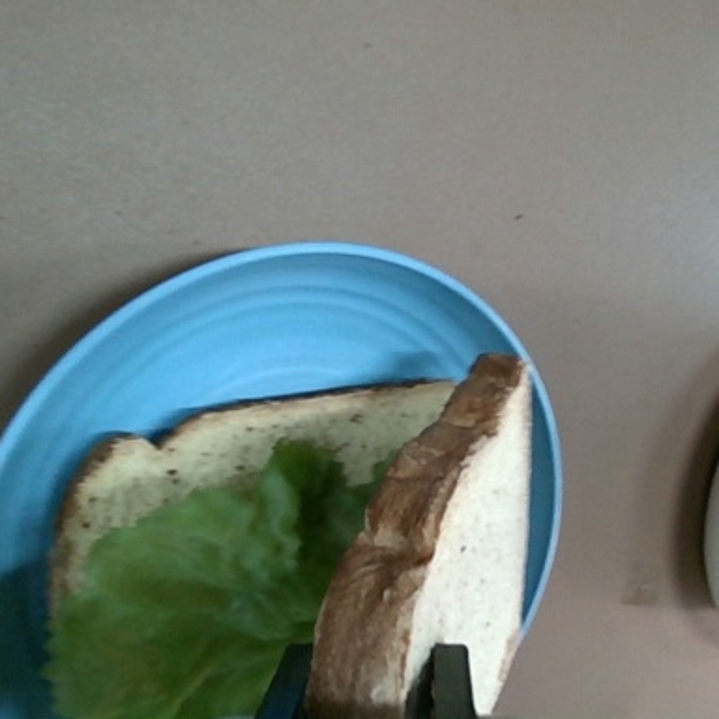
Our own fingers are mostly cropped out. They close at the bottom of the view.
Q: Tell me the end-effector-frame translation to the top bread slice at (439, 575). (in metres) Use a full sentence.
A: The fingertips will meet the top bread slice at (439, 575) after a gripper-frame move of 0.013 m right, 0.031 m up and 0.015 m back.
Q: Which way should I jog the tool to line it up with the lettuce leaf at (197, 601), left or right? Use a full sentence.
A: Horizontally, the lettuce leaf at (197, 601) is offset from the gripper to the left.
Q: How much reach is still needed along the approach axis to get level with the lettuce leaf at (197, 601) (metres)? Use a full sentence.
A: For the fingertips to be even with the lettuce leaf at (197, 601), the arm must advance 0.034 m.
